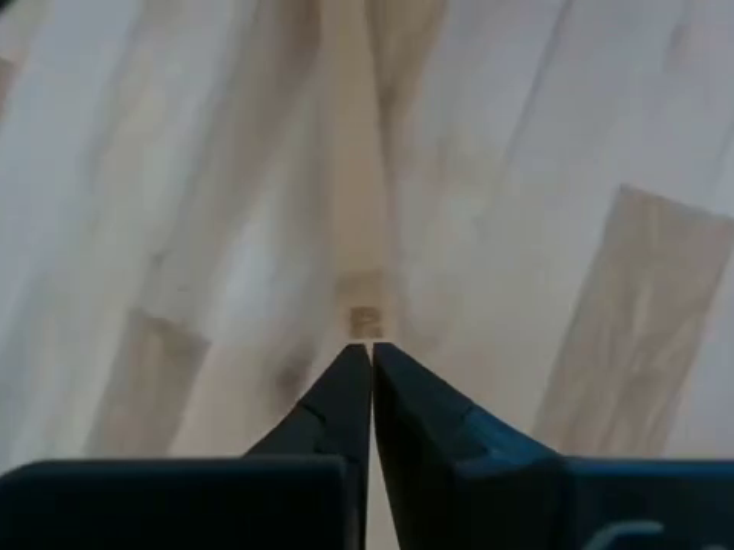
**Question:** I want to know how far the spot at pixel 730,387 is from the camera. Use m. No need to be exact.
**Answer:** 0.20 meters

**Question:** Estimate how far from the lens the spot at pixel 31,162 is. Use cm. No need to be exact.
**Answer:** 21 centimeters

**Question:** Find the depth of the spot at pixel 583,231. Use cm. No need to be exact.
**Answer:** 20 centimeters

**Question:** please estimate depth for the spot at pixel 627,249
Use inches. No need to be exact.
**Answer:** 8 inches

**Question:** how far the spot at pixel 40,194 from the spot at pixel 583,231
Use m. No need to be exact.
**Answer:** 0.23 meters

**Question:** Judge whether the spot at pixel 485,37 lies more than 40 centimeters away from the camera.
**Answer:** No

